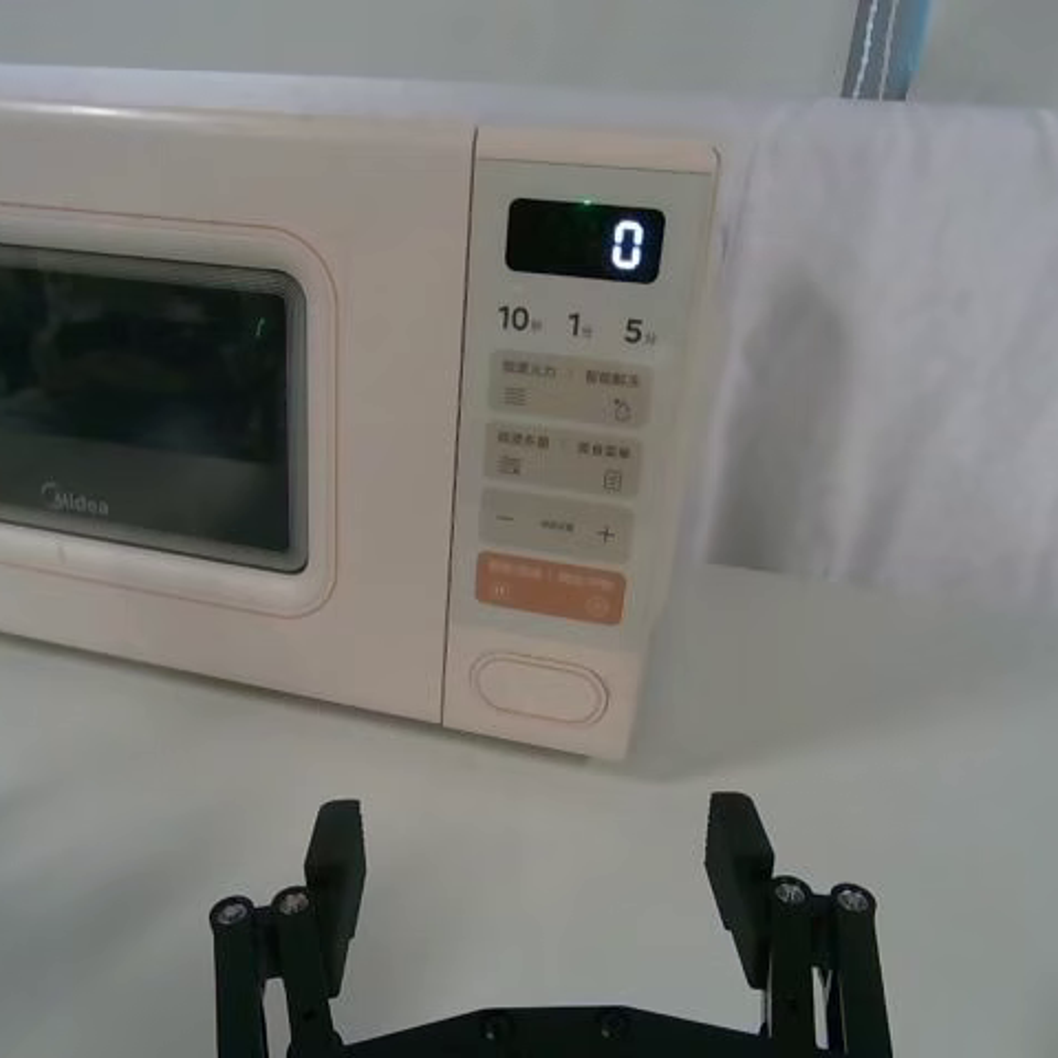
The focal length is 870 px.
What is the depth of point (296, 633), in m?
0.39
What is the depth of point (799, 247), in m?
0.60
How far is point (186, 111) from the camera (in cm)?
31.6
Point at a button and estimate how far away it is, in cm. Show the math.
Position in the image: (563, 693)
Edge pixels: (473, 675), (608, 700)
Size in the image = sqrt((608 - 473)^2 + (700 - 675)^2) = 137 px
True size ≈ 5.7 cm
Depth = focal length * true size / size in the image = 870 * 5.7 / 137 = 36.2 cm
